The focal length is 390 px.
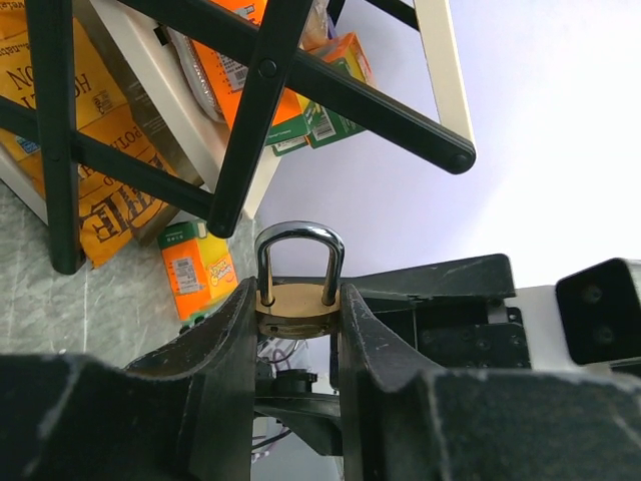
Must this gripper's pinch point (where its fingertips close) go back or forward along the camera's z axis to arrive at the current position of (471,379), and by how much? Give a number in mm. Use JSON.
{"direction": "back", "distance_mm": 116}

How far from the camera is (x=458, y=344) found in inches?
7.63

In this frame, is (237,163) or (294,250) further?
(294,250)

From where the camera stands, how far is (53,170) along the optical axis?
331mm

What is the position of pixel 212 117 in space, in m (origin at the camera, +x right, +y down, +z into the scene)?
(-0.090, -0.106, 0.331)

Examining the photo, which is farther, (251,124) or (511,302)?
(251,124)

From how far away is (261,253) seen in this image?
0.392 ft

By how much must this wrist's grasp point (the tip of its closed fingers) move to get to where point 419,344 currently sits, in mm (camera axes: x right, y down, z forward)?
(57, 34, 52)

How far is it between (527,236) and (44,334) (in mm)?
786

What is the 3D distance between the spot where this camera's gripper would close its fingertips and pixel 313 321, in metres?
0.05

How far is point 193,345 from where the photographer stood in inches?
3.31

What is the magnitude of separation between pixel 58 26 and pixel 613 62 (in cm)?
81.1

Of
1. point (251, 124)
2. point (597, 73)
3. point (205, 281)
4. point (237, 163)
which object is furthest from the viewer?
point (597, 73)

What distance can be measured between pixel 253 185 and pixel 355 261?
522mm

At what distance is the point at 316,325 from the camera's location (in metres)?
0.10

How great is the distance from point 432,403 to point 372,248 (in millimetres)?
829

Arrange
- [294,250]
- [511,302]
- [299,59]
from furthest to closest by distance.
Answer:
[294,250]
[299,59]
[511,302]

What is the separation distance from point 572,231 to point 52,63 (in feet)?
2.69

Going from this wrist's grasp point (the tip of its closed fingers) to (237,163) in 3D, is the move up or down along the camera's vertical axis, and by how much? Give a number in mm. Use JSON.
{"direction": "up", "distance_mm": 78}

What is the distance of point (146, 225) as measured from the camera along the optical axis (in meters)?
0.48

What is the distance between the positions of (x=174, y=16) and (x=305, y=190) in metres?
0.63

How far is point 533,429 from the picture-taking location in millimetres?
31

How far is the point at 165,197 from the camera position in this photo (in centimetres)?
34.7

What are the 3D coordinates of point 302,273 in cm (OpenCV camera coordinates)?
(-3.8, 7.0, 91.7)

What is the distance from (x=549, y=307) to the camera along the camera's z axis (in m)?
0.19

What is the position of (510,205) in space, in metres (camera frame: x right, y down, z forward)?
(0.372, -0.072, 0.759)
